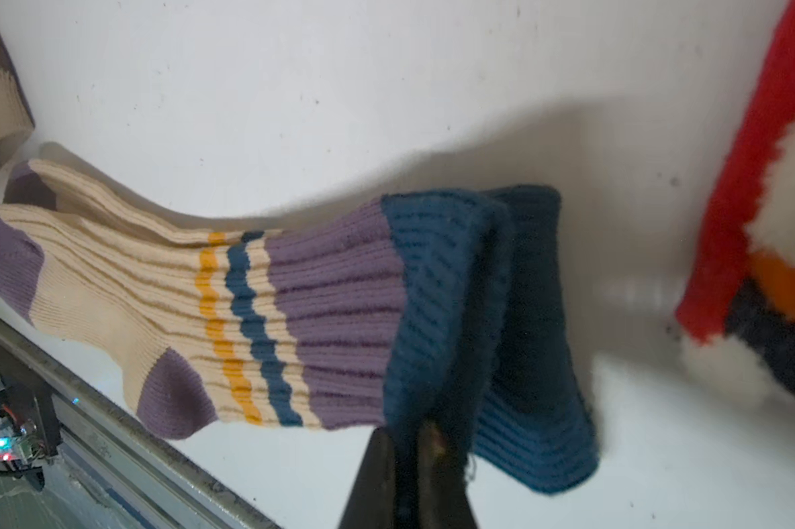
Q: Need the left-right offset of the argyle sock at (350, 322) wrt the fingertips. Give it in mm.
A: left 13 millimeters
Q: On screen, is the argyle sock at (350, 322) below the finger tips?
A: no
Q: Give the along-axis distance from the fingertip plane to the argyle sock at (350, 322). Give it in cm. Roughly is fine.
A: 5 centimeters
